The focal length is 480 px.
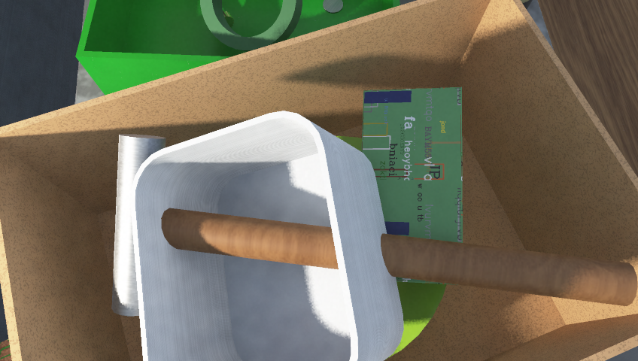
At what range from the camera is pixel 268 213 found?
0.33 m

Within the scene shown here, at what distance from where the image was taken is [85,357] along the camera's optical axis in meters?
0.33

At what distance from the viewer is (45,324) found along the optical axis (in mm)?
295

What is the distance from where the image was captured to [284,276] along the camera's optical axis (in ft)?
1.03

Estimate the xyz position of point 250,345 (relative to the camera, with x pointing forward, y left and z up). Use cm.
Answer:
(31.8, 4.6, -11.0)

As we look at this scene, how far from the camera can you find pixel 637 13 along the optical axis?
1487 mm

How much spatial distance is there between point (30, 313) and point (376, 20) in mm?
293

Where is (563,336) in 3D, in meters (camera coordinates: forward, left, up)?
(0.369, -0.188, -0.120)

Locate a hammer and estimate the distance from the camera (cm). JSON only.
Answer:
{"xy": [321, 250], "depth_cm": 27.8}

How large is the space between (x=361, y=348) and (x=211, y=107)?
8.91 inches

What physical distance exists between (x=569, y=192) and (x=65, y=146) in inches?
14.68

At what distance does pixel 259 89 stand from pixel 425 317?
21.4cm

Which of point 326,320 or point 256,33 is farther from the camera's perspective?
point 256,33

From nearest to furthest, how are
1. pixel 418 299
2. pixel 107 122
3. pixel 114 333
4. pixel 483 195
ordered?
pixel 107 122
pixel 418 299
pixel 114 333
pixel 483 195

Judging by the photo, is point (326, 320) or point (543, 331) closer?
point (326, 320)

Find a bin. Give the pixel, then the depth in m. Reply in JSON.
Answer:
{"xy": [259, 292], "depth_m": 0.321}

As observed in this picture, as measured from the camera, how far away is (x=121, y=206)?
11.33 inches

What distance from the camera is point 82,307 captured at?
35.6cm

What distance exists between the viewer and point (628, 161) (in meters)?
1.31

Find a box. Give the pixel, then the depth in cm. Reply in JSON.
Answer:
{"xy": [417, 160], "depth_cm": 30.5}
